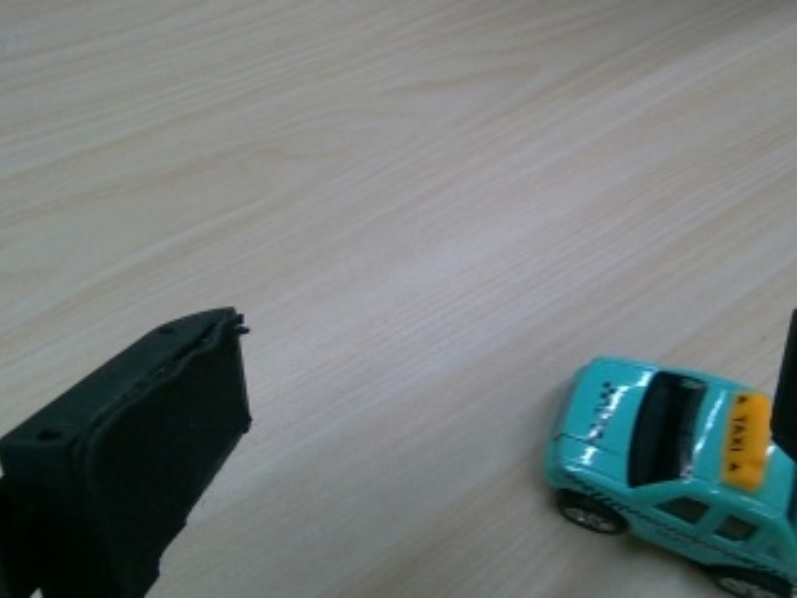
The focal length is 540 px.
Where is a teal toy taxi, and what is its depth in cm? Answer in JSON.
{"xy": [696, 482], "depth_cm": 11.5}
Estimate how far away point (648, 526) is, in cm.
12.4
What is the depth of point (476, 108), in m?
0.220
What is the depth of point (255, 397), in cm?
15.1
